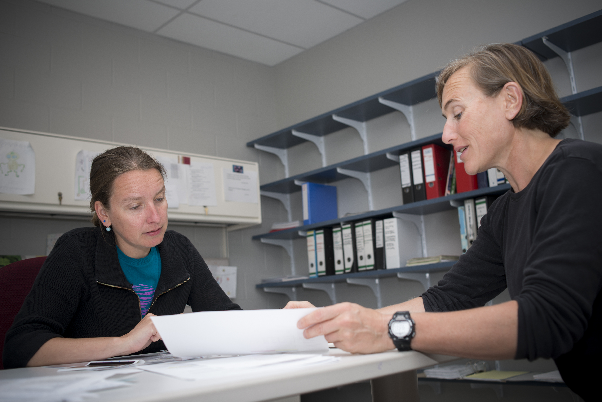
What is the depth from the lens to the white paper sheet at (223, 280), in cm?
341.4
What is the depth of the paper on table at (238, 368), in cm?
81.3
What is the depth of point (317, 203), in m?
3.32
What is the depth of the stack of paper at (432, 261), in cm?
255.1
